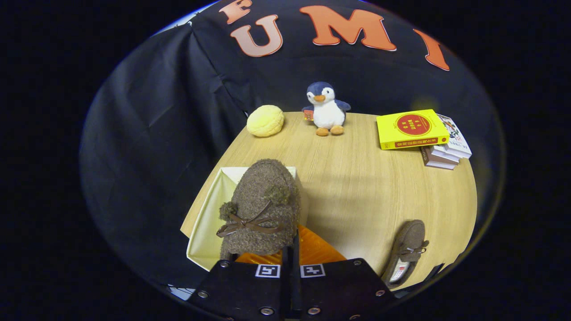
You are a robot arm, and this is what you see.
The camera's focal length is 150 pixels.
Q1. distance from the fuzzy brown shoe near x=261, y=209 to pixel x=314, y=186 in cm? Number only.
A1. 31.5

Q2. Can you tell how far pixel x=312, y=151 is from the camera in cm? Number only.
A2. 50.7

Q3. What's the as-the-crow-flies distance from the open storage box near x=206, y=214 to the wooden table near x=356, y=187 in cm? Number only.
A3. 40.2

